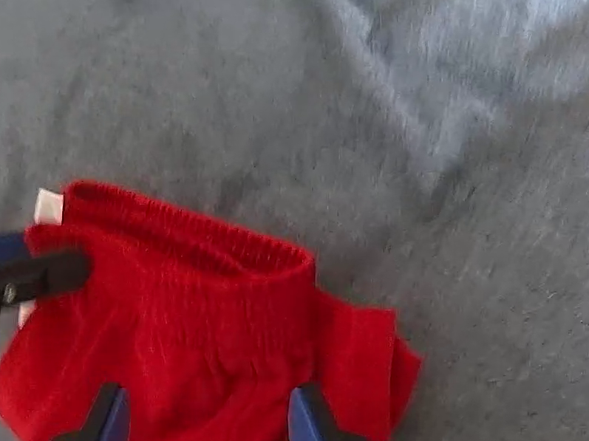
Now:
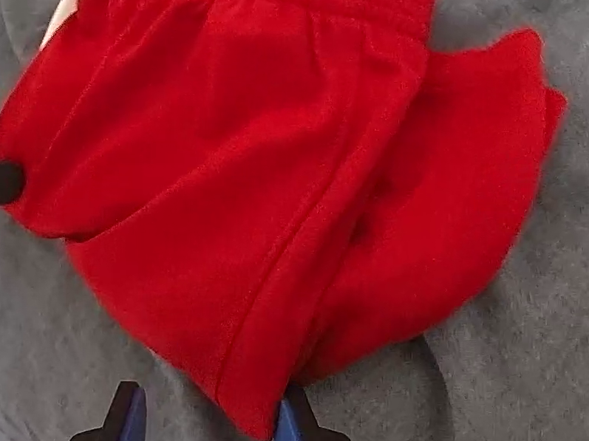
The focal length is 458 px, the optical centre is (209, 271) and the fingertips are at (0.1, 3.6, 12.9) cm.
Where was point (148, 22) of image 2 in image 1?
[94, 332]
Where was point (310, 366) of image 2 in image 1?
out of view
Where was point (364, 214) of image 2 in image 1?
out of view
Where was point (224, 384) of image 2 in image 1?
out of view
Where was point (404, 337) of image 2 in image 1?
out of view
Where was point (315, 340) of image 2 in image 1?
out of view
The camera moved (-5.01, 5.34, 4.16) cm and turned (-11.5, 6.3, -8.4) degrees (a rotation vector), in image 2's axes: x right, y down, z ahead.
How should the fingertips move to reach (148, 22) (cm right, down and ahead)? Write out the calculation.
Match in image 1: (94, 332)
Lens distortion: too large to triangulate
Depth by eye ≈ 14.2 cm
Right of the camera ≈ -2.1 cm
Down from the camera ≈ -8.7 cm
From the fingertips = (right, down, depth) − fingertips = (-2.1, -8.7, 14.2) − (0.1, 3.6, 12.9) = (-2.2, -12.3, 1.3) cm
Between the fingers? no
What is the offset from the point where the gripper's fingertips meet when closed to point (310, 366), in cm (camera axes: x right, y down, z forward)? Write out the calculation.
Match in image 1: out of view, so can't triangulate
Depth by eye ≈ 12.2 cm
Right of the camera = (x − centre x) × depth ÷ focal length = (310 − 209) × 12.2 ÷ 458 = 2.7 cm
Down from the camera = (y − centre y) × depth ÷ focal length = (366 − 271) × 12.2 ÷ 458 = 2.5 cm
From the fingertips = (right, down, depth) − fingertips = (2.7, 2.5, 12.2) − (0.1, 3.6, 12.9) = (2.6, -1.1, -0.7) cm
Between the fingers? maybe
